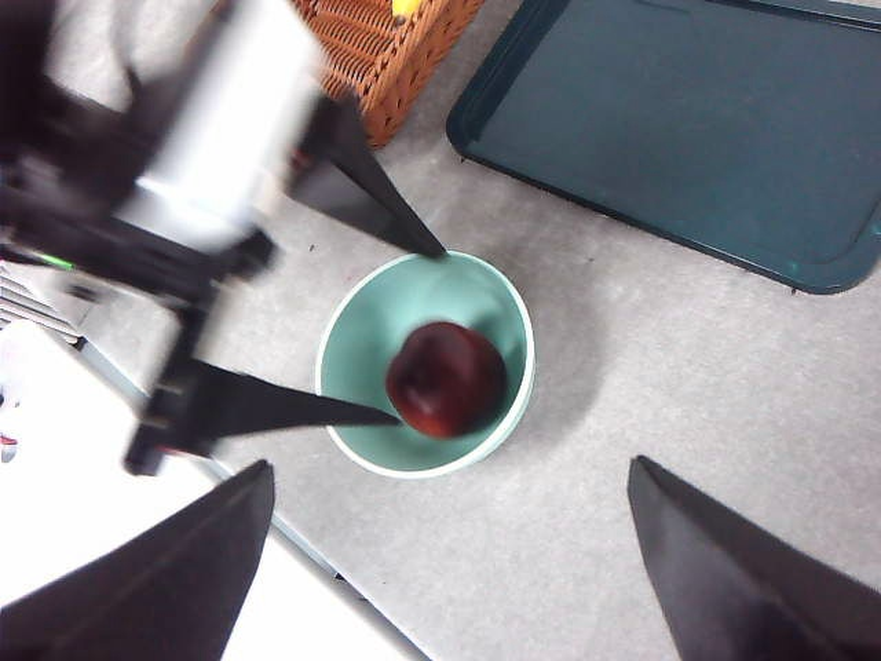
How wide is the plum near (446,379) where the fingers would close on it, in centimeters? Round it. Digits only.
6
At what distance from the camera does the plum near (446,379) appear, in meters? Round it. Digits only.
0.30
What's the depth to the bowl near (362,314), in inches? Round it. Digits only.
14
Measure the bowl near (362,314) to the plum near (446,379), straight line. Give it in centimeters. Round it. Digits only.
8
